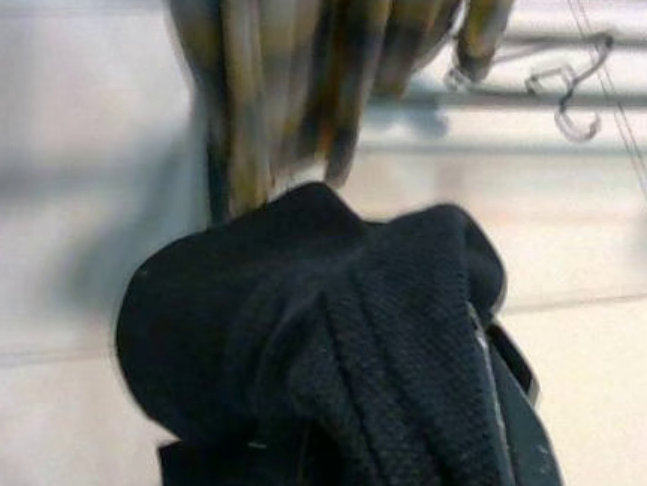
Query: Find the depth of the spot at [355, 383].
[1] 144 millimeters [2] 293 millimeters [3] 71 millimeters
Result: 3
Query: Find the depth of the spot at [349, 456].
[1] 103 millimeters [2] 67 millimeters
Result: 2
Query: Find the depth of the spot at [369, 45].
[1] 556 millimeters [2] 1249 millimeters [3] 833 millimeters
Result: 1
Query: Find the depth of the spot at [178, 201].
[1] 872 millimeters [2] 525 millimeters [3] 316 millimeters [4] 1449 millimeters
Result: 1
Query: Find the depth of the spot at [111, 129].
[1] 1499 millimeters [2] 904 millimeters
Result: 2
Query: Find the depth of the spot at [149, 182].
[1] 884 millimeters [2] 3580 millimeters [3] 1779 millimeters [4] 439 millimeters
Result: 1
